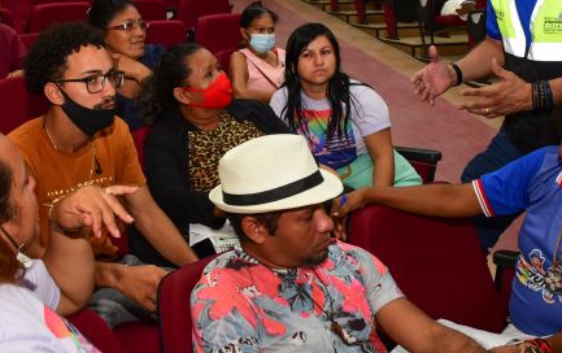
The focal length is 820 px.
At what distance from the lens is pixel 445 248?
7.35 feet

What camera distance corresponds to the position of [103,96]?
2.50 metres

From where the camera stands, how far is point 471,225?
2311 millimetres

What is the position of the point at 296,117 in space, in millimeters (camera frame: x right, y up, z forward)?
(61, 231, 3209)

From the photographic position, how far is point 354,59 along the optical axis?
7.63 meters

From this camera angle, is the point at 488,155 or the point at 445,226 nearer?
the point at 445,226

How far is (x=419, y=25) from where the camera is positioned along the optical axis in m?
7.84

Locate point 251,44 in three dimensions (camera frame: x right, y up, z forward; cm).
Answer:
(-16, 69, 429)

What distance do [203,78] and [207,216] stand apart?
1.72 feet

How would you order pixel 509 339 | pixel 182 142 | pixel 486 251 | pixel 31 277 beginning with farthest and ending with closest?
pixel 182 142 → pixel 486 251 → pixel 509 339 → pixel 31 277

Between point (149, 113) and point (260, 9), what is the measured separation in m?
1.48

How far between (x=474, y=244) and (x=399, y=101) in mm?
3999

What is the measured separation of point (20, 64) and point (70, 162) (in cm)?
211

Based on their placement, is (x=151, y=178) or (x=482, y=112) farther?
(x=151, y=178)

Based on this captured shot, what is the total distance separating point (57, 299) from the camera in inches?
67.7

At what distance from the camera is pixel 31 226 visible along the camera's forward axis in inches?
53.6

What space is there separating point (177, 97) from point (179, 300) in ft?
4.32

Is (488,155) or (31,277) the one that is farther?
(488,155)

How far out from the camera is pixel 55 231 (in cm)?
181

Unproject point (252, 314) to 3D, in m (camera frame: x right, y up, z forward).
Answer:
(-0.06, -0.28, 1.71)

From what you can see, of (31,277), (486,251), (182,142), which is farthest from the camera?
(182,142)

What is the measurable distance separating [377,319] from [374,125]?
1.32m

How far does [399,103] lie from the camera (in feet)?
20.3
